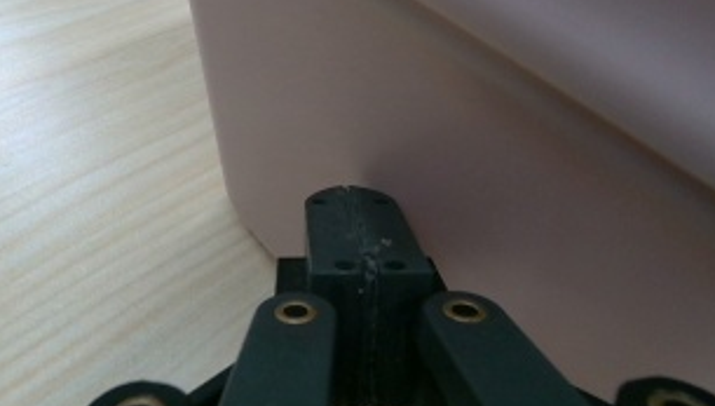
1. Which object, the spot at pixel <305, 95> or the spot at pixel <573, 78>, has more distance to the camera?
The spot at pixel <305, 95>.
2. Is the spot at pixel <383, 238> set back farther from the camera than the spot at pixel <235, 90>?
No.
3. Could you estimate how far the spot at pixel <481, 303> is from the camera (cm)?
About 7.4 centimeters.
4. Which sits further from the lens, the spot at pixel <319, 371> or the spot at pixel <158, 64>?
The spot at pixel <158, 64>.
